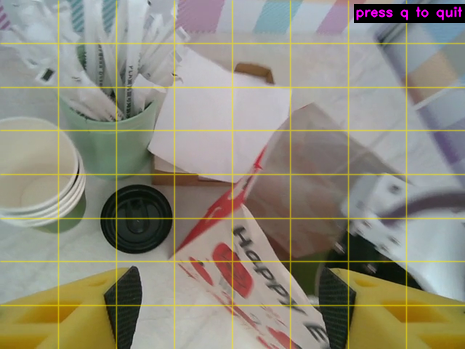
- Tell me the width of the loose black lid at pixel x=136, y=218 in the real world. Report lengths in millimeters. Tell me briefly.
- Best guess: 90 millimeters.
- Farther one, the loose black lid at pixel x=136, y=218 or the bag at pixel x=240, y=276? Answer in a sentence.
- The loose black lid sits farther back.
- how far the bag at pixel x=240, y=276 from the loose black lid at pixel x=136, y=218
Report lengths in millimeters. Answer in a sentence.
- They're about 203 millimeters apart.
